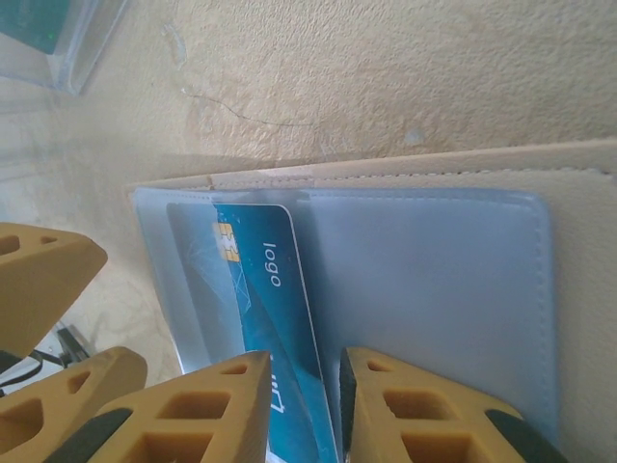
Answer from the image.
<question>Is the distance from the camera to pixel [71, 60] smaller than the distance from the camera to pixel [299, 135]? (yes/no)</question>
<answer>No</answer>
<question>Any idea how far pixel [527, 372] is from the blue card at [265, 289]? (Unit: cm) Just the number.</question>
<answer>5.9</answer>
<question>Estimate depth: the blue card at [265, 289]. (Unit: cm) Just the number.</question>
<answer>9.6</answer>
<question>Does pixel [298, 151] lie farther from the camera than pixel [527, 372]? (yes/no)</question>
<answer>Yes</answer>
